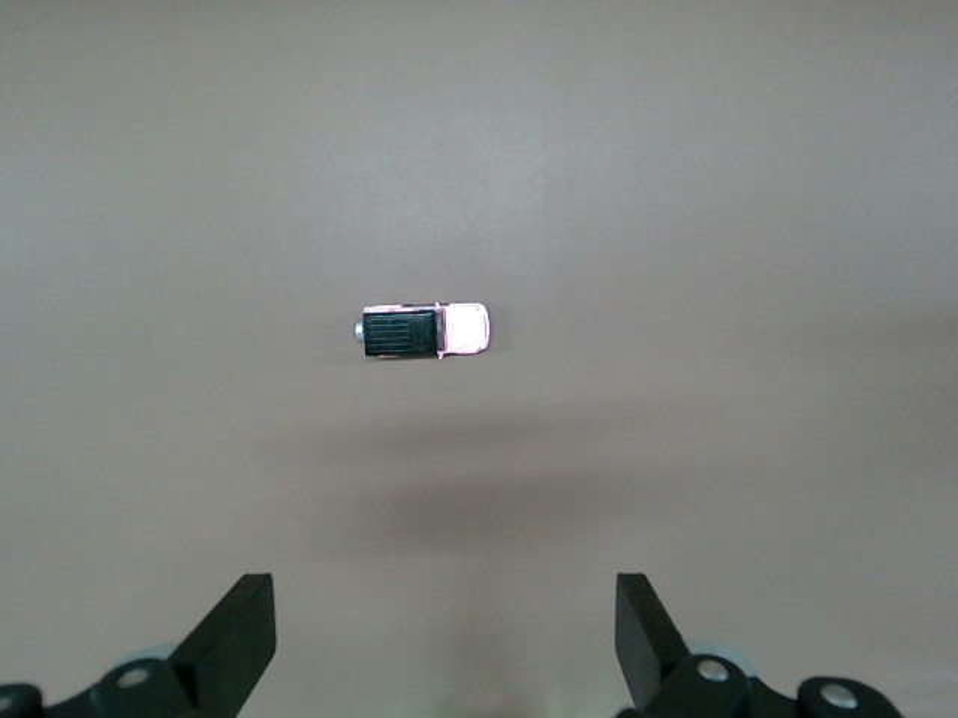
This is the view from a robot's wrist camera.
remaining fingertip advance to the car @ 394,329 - 40.7 cm
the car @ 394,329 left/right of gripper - left
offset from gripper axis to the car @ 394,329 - 7.7 cm to the left / 6.2 cm up
